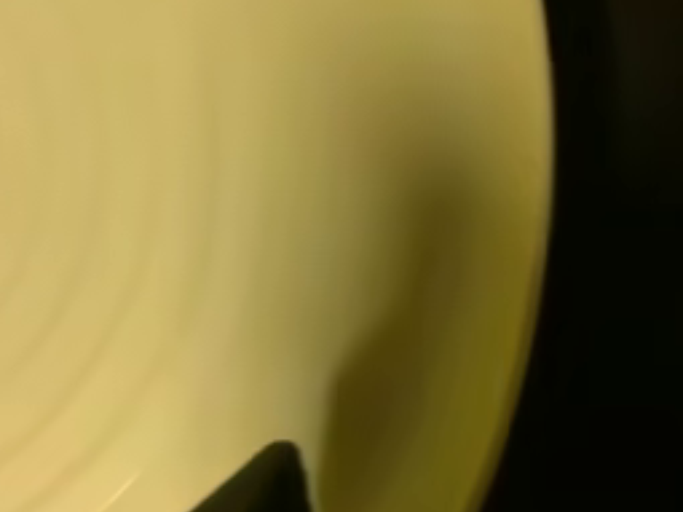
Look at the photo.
> depth of the spot at pixel (116, 312)
Use centimetres.
11.9
> For this image, determine the depth of the spot at pixel (678, 17). Use centimetres.
10.1
> the camera and the spot at pixel (14, 414) less than 20 centimeters apart?
yes
> How far is the spot at pixel (678, 17) from the spot at pixel (681, 95)? Use centimetres.
1.0
> From the spot at pixel (116, 312), how far is the spot at pixel (261, 76)? Use centimetres.
3.5
> What's the z-distance of the spot at pixel (245, 411) from the camera? Use centimetres.
11.3
